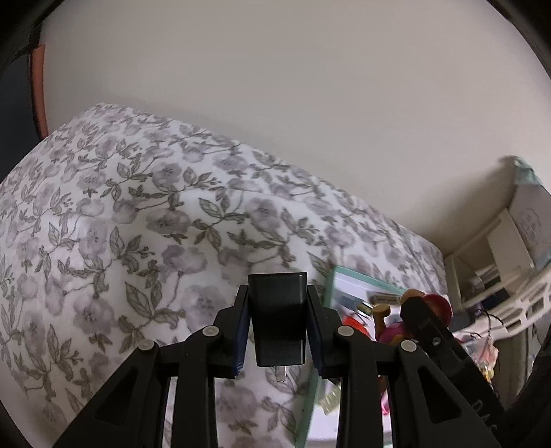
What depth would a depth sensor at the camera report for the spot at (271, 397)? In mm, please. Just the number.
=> 204
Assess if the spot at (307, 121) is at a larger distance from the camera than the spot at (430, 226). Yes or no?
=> no
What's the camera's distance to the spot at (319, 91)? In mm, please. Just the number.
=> 388
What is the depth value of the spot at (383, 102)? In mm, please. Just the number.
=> 364
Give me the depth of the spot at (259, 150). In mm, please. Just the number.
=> 493
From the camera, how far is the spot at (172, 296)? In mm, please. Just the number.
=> 246
